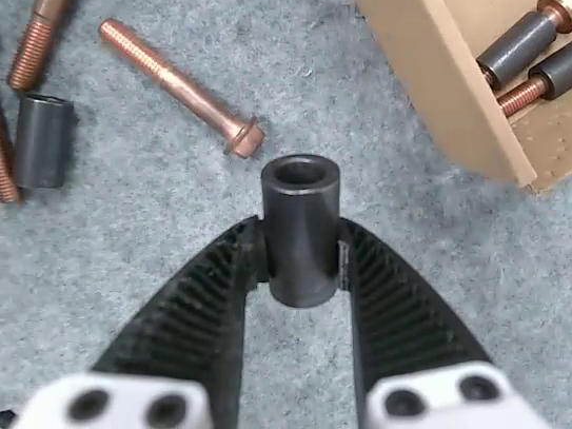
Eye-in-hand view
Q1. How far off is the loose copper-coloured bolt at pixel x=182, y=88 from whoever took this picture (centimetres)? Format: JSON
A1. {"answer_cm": 19.0}

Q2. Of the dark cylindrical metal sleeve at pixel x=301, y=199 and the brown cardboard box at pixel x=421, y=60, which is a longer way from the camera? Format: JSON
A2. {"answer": "brown cardboard box"}

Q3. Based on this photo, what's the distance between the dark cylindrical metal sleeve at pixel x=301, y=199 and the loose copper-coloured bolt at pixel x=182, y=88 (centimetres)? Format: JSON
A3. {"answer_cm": 9.9}

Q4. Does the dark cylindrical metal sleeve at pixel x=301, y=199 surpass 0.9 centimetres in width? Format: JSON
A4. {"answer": true}

